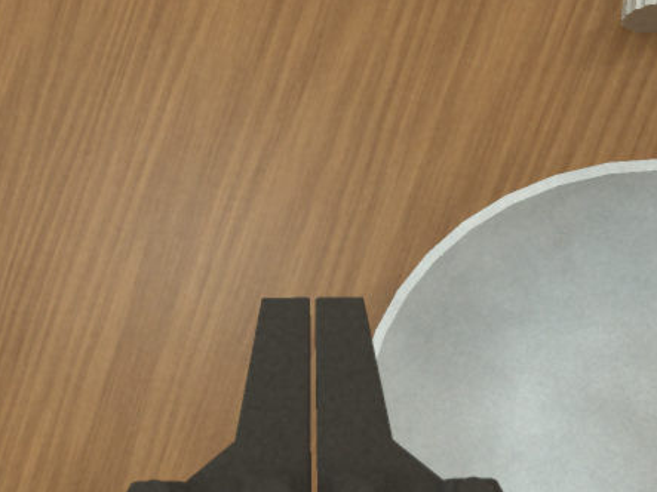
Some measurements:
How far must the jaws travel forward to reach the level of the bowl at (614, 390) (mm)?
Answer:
about 54 mm
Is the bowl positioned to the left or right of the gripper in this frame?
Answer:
right
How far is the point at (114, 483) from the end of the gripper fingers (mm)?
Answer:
about 199 mm
